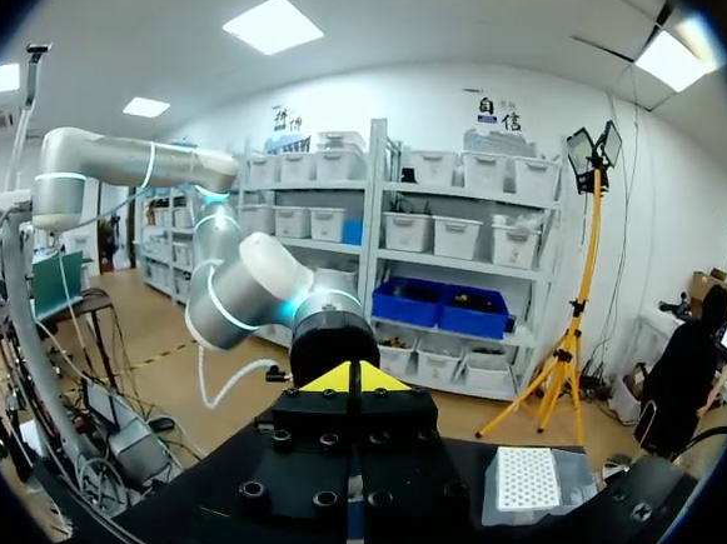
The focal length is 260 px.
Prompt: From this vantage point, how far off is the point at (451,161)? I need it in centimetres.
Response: 146 cm.

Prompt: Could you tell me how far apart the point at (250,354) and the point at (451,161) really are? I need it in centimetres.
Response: 206 cm.

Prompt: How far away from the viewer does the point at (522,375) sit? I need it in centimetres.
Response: 147 cm.

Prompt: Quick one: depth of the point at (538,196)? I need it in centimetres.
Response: 124 cm.

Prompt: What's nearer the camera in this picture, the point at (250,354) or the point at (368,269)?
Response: The point at (368,269).

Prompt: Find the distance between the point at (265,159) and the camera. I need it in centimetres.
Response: 187 cm.

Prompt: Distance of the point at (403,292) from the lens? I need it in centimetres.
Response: 183 cm.

